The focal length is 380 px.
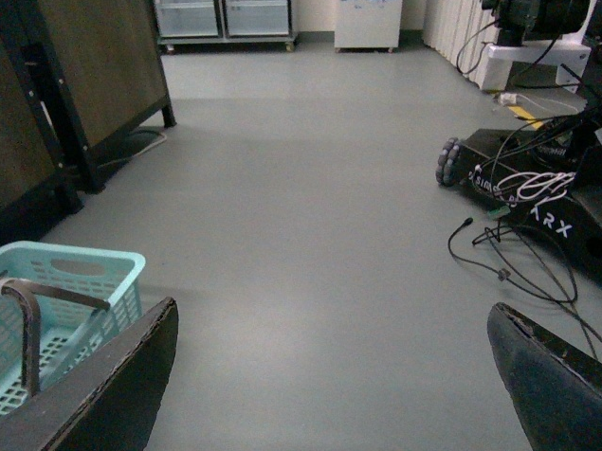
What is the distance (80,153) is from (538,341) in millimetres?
1315

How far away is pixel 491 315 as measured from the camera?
0.10 meters

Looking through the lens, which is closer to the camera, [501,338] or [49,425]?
[49,425]

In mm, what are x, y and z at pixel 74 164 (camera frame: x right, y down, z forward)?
(-701, -189, 1162)

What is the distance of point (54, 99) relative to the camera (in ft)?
3.47

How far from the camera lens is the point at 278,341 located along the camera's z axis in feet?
2.37

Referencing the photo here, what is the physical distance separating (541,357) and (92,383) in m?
0.09

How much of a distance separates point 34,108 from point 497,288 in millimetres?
1223

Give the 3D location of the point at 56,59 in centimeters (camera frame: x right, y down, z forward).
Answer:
(-67.7, -46.1, 104.1)

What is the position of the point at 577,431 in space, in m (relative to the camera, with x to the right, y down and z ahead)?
(0.053, 0.040, 0.071)

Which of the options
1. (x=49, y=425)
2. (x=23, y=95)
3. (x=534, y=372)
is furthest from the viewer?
(x=23, y=95)

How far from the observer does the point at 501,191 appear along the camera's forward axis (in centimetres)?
96.2

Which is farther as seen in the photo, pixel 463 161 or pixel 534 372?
pixel 463 161

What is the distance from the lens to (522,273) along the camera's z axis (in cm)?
85.7

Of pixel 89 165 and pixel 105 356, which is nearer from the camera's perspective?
pixel 105 356

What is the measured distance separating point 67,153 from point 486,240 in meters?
1.23

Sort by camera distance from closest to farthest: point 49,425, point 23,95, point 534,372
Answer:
point 49,425, point 534,372, point 23,95

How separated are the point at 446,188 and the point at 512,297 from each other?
1.707 feet

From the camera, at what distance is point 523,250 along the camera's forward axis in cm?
93.0

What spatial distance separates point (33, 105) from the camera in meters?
0.98

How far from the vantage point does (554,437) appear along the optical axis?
0.08 m

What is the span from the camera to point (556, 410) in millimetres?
76
